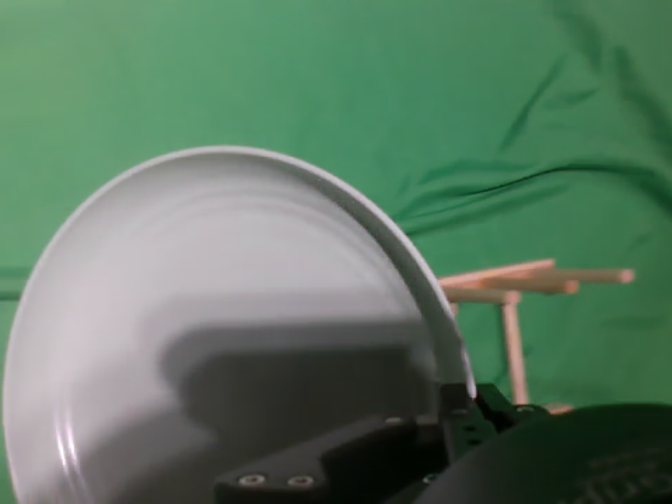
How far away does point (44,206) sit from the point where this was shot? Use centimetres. 37.8
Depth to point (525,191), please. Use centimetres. 49.3
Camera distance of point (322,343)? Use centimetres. 20.4
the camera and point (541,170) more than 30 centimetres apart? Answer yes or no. yes
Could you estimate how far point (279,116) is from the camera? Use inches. 16.9
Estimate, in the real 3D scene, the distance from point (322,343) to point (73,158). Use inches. 9.8
